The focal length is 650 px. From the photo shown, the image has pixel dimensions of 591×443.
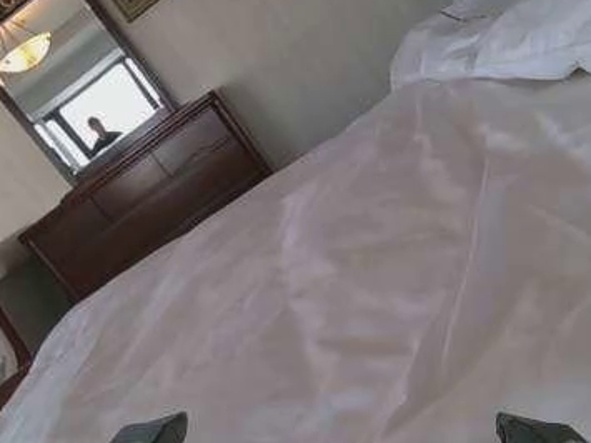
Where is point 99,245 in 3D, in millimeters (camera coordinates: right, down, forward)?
(-937, 119, 3139)

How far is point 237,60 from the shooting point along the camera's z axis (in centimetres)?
345.3

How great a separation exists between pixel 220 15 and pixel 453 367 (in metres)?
3.225

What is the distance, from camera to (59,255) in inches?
123.70

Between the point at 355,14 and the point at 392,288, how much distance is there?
3063mm

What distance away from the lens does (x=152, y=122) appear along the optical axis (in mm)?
3470

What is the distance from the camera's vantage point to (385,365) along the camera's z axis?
0.488 meters

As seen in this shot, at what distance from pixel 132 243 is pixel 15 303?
1.961 feet

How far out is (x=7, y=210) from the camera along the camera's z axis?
11.684 feet

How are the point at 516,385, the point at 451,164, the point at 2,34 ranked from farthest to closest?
the point at 2,34, the point at 451,164, the point at 516,385

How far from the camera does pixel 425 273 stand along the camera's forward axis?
57.0 cm

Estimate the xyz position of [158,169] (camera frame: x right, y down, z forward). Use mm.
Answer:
(-633, -239, 3083)

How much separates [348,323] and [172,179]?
2.609m

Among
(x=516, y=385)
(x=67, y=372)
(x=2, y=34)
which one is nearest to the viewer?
(x=516, y=385)

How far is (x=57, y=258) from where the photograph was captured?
3.144 metres

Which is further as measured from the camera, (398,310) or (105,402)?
(105,402)

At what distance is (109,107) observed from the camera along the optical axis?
11.308 feet

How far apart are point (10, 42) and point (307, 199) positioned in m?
2.854

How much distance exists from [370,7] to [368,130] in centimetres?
240.9

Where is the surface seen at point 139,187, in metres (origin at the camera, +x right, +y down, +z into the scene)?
(-0.731, -0.155, 3.097)

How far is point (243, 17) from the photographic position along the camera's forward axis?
11.187ft

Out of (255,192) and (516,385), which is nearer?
(516,385)

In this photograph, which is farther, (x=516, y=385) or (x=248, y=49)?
(x=248, y=49)
